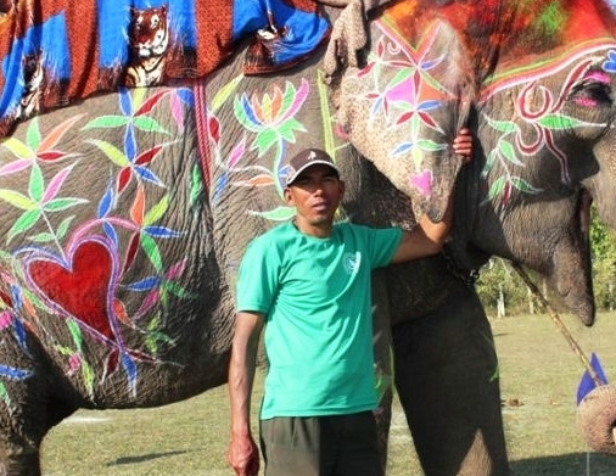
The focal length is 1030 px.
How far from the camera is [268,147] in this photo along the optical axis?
12.0 feet

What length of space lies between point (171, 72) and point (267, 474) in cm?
155

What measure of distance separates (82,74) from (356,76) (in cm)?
107

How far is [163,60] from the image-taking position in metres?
3.84

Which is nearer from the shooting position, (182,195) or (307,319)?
(307,319)

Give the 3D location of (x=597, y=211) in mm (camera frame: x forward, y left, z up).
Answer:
(3653, -1030, 95)

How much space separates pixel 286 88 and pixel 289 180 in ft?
2.30

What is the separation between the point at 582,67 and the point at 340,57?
0.84 metres

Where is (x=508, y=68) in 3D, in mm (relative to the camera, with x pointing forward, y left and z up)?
(3587, -699, 591)

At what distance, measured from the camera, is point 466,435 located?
13.8 feet

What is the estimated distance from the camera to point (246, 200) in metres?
3.68

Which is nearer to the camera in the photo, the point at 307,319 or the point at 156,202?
the point at 307,319

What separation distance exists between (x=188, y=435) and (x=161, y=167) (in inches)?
222

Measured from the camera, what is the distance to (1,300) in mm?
4106

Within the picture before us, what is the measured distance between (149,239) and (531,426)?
5514 mm

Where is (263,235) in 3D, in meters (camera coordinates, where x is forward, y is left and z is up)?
(3.29, 0.14, 0.01)

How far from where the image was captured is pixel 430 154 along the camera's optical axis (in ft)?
11.3

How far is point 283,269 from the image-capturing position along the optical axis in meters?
3.14

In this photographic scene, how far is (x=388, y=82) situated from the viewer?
11.7 ft

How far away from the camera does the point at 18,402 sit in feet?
13.6
